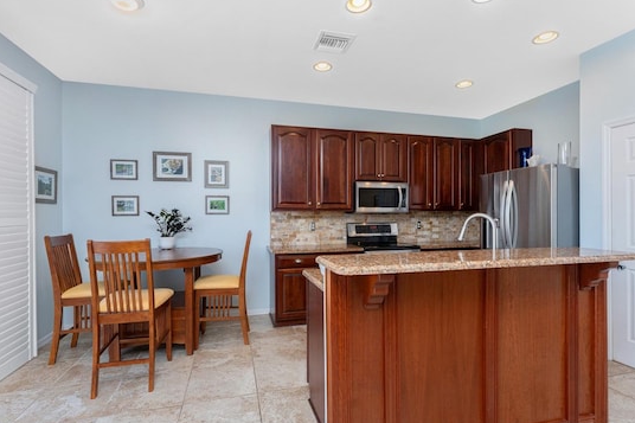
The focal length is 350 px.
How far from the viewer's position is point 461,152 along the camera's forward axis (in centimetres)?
450

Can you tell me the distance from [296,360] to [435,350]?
156 centimetres

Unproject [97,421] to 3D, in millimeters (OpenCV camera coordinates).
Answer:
(-1280, 1228, 2111)

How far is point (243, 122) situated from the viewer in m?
4.25

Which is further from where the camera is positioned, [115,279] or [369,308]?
[115,279]

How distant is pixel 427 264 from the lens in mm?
1386

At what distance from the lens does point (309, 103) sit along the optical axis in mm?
4406

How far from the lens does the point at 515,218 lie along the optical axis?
10.8ft

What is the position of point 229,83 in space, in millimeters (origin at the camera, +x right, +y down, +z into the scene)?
(-924, -1351, 3770)

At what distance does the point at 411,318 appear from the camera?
5.29 feet

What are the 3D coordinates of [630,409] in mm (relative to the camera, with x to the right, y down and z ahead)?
(1922, 1213, 2007)

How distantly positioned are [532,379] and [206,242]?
135 inches

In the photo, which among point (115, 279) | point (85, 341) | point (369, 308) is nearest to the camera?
point (369, 308)

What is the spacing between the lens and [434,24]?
2486mm

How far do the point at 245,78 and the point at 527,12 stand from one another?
2527 millimetres

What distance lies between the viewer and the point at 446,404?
5.47 ft

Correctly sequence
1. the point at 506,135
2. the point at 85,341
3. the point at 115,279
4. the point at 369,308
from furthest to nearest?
1. the point at 506,135
2. the point at 85,341
3. the point at 115,279
4. the point at 369,308

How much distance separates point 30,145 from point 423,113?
4.29 meters

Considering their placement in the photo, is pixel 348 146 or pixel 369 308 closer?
pixel 369 308

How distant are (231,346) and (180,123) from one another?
8.26 ft

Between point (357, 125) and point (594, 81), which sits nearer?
point (594, 81)

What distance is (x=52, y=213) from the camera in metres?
3.63

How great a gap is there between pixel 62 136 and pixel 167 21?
2.12 metres
